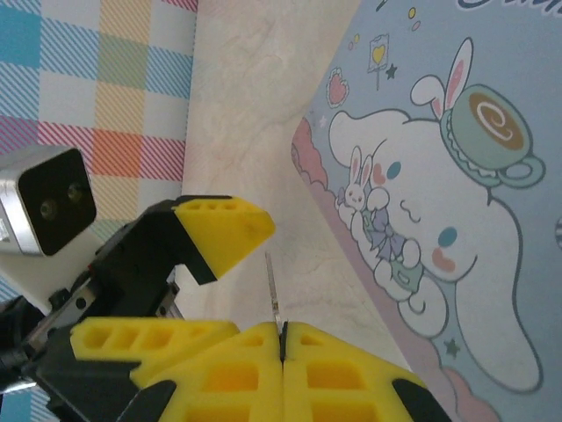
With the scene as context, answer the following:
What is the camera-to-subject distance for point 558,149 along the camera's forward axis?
91 millimetres

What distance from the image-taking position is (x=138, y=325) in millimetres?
133

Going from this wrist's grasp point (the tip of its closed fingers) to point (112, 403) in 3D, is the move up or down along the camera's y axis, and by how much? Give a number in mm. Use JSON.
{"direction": "down", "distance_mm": 32}

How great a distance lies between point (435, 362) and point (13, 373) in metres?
0.22

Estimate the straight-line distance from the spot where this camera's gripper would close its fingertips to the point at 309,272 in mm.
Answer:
223

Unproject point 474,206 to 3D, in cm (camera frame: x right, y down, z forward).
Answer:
(6.3, -0.2, 11.0)

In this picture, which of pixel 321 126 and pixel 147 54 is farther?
pixel 147 54

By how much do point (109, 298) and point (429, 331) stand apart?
0.16m

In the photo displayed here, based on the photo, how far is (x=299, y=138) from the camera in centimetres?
19.8

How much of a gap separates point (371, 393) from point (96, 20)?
0.77m

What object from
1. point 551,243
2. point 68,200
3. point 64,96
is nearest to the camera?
point 551,243

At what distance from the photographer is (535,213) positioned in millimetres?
95

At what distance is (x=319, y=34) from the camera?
31.2 centimetres

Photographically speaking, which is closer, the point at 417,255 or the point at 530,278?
the point at 530,278

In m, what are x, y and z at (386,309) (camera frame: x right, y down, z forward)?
(0.045, 0.039, 0.140)

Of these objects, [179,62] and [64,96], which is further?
[179,62]

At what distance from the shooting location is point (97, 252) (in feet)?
0.66

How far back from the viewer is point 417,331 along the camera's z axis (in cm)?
12.7

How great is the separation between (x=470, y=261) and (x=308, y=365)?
71mm

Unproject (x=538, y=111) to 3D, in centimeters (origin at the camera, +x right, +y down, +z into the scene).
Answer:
(7.3, -2.8, 9.5)

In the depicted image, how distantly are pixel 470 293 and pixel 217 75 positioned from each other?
519 millimetres

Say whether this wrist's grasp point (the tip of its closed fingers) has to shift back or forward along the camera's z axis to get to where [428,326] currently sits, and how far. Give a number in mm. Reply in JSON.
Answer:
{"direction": "forward", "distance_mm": 31}

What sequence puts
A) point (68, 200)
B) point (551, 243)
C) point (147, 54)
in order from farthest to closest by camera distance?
point (147, 54), point (68, 200), point (551, 243)

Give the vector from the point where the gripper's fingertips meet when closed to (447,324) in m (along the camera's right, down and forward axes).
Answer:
(0.057, 0.003, 0.024)

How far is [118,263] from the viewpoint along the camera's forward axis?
191 millimetres

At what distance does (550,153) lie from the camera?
92 millimetres

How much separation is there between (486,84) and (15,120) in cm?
72.3
